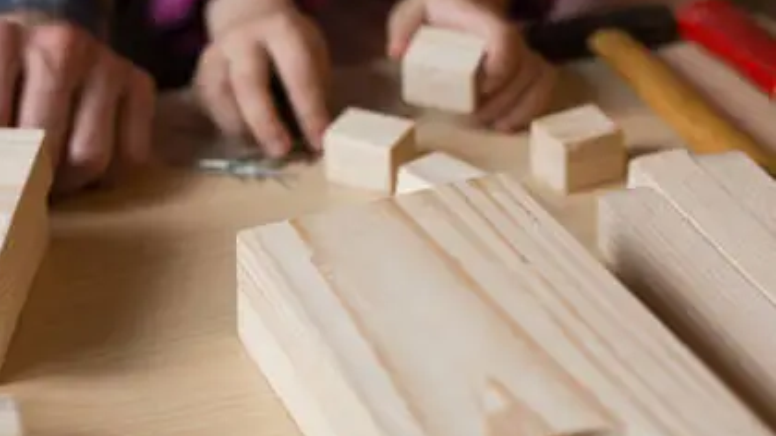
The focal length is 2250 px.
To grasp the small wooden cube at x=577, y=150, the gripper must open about 0.035 m.
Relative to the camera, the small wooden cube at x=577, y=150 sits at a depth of 0.940 m.
